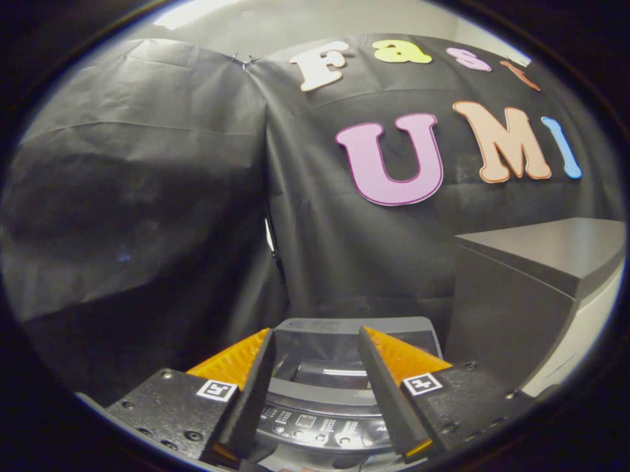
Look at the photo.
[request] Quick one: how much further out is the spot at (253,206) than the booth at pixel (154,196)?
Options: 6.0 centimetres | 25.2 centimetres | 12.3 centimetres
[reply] 25.2 centimetres
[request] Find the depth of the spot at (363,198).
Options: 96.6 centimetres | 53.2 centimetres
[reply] 53.2 centimetres
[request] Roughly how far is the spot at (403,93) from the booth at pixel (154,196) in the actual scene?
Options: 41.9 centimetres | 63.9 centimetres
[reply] 63.9 centimetres
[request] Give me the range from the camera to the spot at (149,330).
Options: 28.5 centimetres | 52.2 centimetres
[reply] 28.5 centimetres
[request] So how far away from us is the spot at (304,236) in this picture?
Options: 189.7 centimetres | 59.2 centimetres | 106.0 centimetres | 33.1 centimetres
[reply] 59.2 centimetres
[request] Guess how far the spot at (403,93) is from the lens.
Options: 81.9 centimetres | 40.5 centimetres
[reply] 40.5 centimetres
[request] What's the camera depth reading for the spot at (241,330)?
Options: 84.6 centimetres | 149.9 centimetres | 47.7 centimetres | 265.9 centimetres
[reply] 47.7 centimetres
